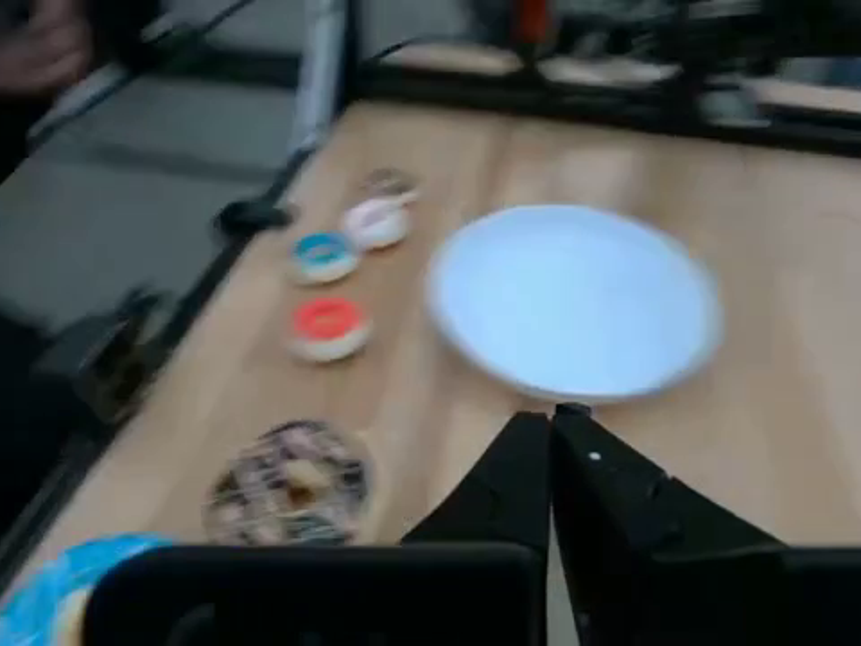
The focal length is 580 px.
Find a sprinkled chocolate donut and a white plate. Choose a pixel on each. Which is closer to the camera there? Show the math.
Sprinkled chocolate donut: pixel (289, 483), depth ≈ 28.1 cm
White plate: pixel (576, 300), depth ≈ 41.0 cm
Compare the depths: 28.1 < 41.0
Answer: sprinkled chocolate donut
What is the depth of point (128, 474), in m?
0.31
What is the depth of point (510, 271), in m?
0.42
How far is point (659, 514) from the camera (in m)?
0.06
